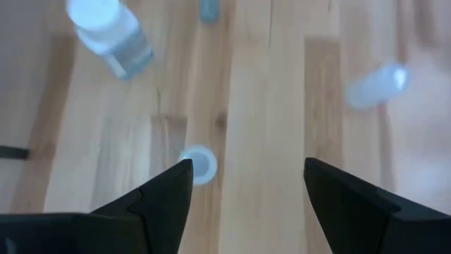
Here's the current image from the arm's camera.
### Were the small bottle near (378, 88) exchanged with an item placed at the very middle of the picture, in which direction, right or left, would the item be carried?
right

### Is pulling the small bottle near (378, 88) to the left in the photo a way to move it away from the white cap near (198, 152)?
no

